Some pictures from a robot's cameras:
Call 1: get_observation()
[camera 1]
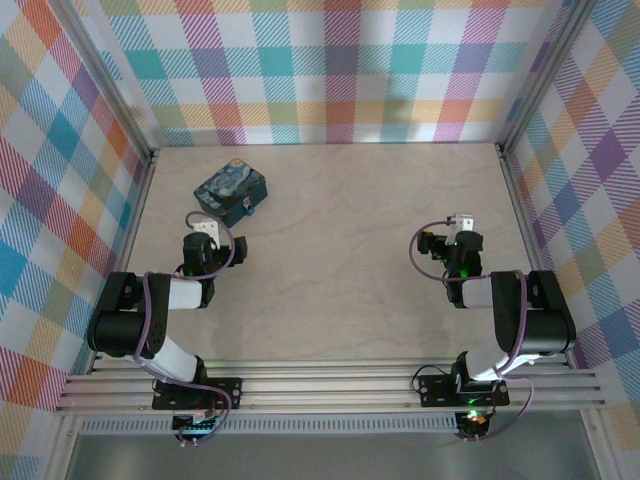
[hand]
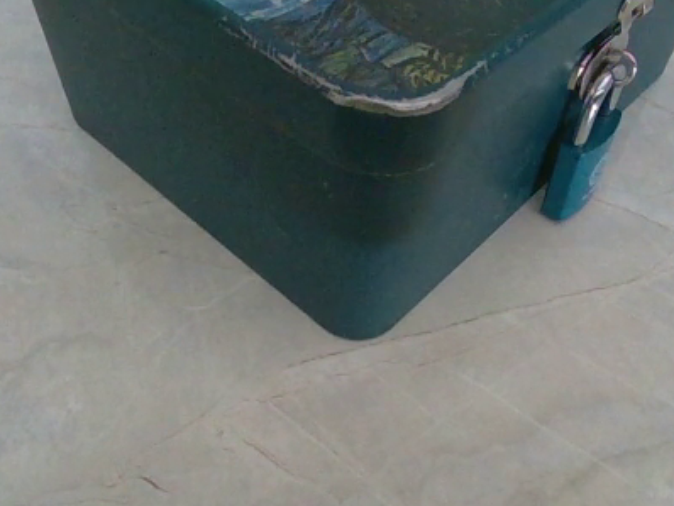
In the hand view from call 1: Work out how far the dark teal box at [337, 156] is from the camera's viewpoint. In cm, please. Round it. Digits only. 11
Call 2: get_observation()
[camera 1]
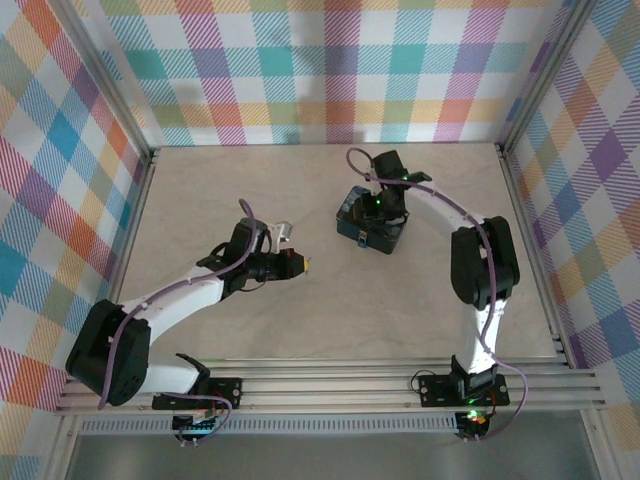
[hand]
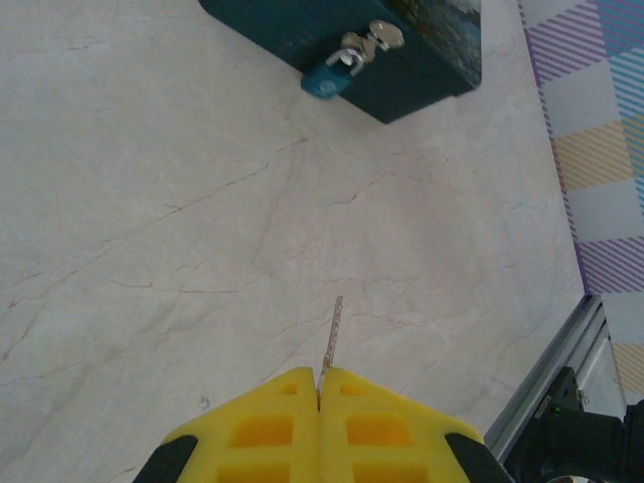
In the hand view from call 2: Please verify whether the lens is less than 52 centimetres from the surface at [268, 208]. yes
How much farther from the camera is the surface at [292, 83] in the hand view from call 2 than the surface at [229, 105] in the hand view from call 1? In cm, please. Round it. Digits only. 12
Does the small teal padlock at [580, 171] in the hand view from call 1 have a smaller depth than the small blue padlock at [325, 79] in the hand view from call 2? yes
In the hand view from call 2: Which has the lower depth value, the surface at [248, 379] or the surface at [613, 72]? surface at [248, 379]
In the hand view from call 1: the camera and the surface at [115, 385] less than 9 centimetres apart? no
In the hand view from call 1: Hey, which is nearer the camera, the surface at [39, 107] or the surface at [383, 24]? surface at [383, 24]
